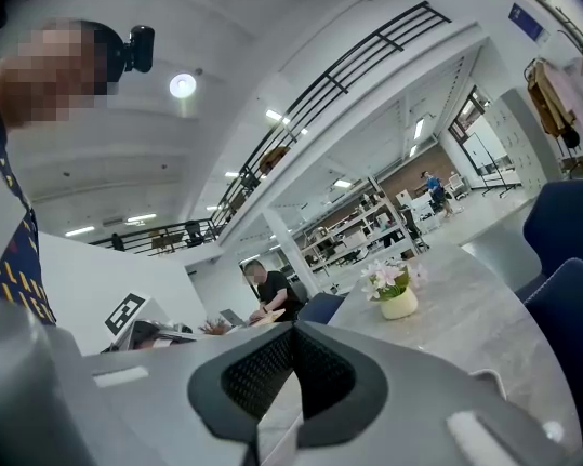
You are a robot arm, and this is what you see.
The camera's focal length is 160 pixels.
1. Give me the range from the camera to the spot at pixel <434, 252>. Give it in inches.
27.1 in
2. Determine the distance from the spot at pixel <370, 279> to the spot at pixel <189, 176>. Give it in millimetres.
5332 mm
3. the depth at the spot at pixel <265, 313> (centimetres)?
146.7 cm
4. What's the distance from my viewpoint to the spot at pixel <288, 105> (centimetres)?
309.6 cm
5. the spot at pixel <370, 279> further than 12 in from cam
yes
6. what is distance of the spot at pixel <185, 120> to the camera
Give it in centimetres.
303.1 cm
